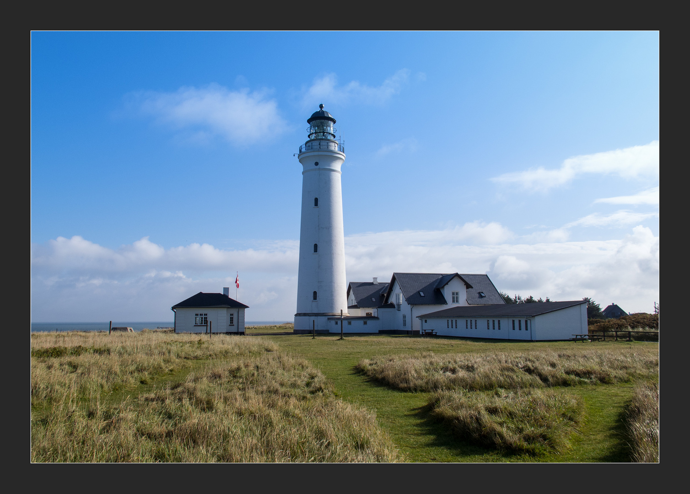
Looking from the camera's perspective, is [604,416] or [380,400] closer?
[604,416]

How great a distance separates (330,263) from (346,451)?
36327mm

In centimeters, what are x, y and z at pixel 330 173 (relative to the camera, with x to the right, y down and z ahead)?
(-142, -727, 4403)

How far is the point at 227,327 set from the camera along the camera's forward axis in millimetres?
42312

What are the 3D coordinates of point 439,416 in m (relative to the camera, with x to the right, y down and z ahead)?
(2.00, 3.57, 9.45)

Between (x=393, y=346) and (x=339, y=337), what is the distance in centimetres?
1146

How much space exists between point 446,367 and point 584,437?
7.11 meters

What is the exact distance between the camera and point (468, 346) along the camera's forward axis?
27.0 meters

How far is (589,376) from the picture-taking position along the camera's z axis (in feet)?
45.9

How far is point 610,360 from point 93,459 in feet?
55.0

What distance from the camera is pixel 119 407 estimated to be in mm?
10039

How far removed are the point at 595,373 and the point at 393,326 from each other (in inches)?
1371

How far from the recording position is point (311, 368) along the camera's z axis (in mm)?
16266

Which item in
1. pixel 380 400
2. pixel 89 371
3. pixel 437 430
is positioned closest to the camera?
pixel 437 430

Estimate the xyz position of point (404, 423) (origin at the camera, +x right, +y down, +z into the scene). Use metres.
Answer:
(1.26, 3.72, 9.45)

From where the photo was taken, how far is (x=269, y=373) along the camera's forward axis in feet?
47.7

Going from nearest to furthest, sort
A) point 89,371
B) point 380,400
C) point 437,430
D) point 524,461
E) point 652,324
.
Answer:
1. point 524,461
2. point 437,430
3. point 380,400
4. point 89,371
5. point 652,324

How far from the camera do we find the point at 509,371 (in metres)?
14.2

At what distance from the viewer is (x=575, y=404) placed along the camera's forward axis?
1010cm

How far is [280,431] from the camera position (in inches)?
311

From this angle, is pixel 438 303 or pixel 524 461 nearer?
pixel 524 461

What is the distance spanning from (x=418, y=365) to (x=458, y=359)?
2437 mm

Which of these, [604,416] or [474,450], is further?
[604,416]
